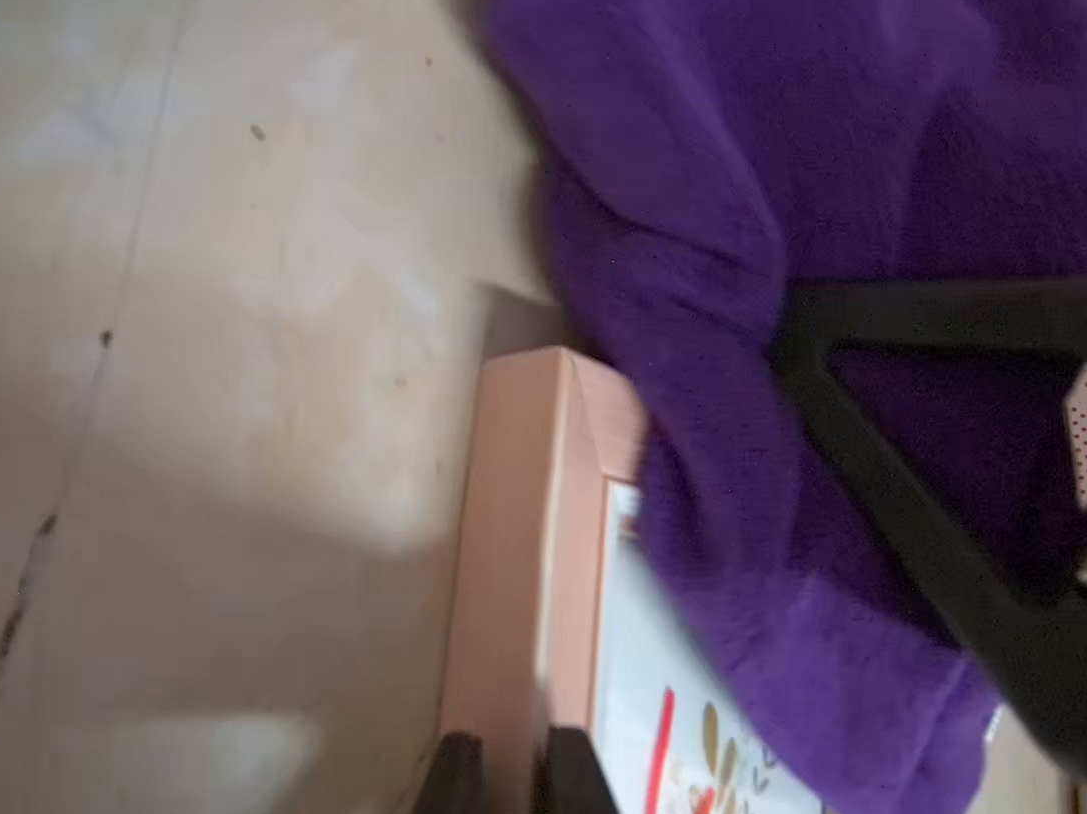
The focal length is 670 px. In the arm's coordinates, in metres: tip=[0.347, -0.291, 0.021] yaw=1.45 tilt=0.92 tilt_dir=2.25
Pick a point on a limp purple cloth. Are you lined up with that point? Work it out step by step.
Limp purple cloth: at (832, 92)
Where the gripper would land if it went straight down: (503, 766)
Gap right in the picture ≈ 0.045 m
Gap up in the picture ≈ 0.099 m
Picture right, in the arm's axes = (cos(yaw), sin(yaw)) = (cos(1.45), sin(1.45)) = (0.121, 0.993)
Picture up, in the arm's axes = (-sin(yaw), cos(yaw)) = (-0.993, 0.121)
Move = gap right × picture right + gap up × picture up = 0.045 × (0.121, 0.993) + 0.099 × (-0.993, 0.121) = (-0.093, 0.057) m
New position = tip + move = (0.347, -0.291) + (-0.093, 0.057) = (0.254, -0.234) m
Length of the move = √((-0.093)² + 0.057²) = 0.109 m
Lined up (within 0.02 m)? 0.109 ≥ 0.02, so no
